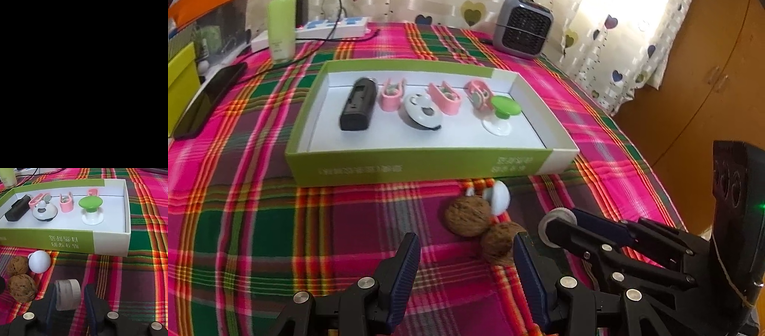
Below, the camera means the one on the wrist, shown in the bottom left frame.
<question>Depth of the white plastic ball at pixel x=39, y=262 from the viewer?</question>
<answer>0.150 m</answer>
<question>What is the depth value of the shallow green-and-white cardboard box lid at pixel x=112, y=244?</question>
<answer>0.146 m</answer>
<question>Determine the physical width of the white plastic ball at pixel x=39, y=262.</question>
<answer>0.025 m</answer>
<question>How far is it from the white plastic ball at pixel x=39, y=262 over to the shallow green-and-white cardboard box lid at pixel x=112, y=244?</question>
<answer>0.078 m</answer>
